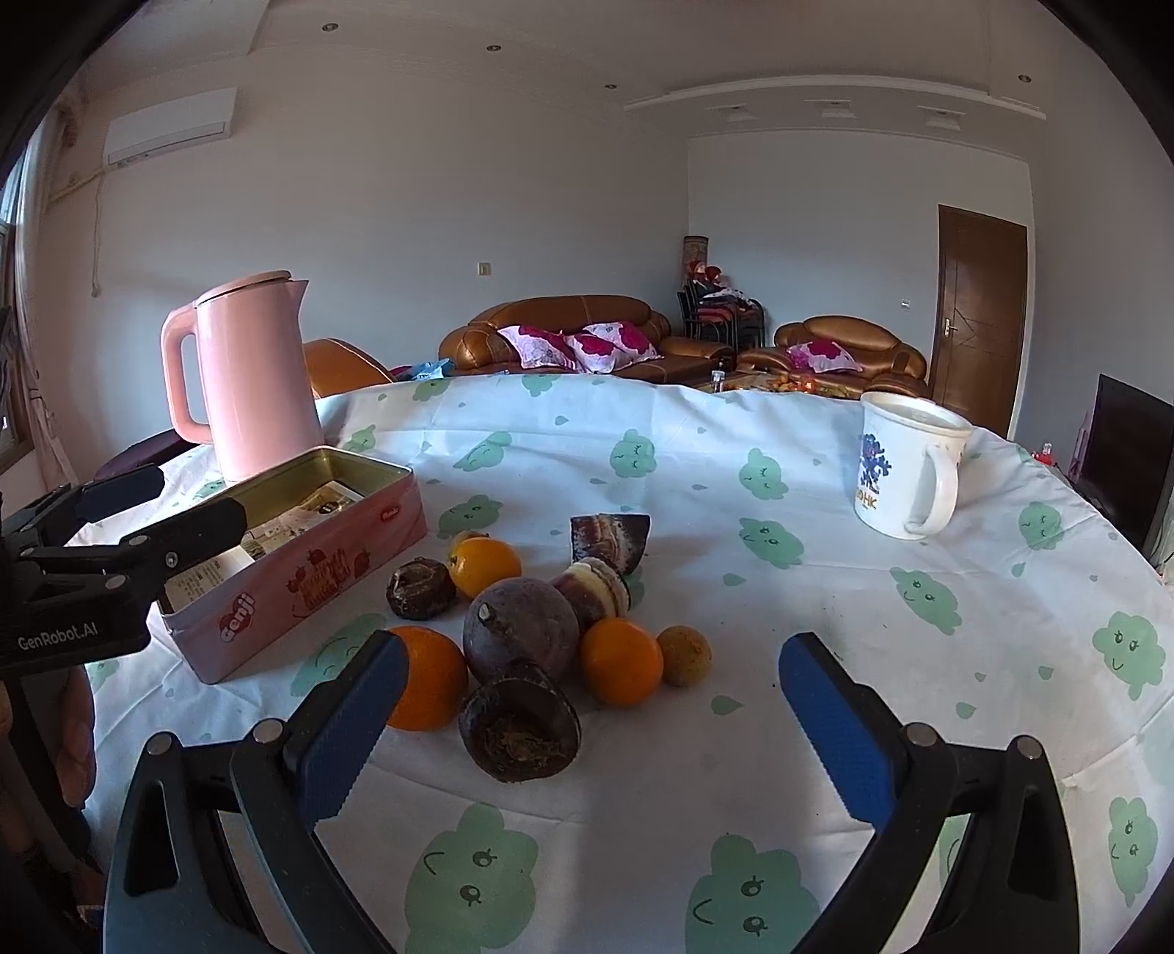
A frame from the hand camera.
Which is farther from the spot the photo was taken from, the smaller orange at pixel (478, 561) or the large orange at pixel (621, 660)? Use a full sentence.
Of the smaller orange at pixel (478, 561) and the large orange at pixel (621, 660), the one sitting further away is the smaller orange.

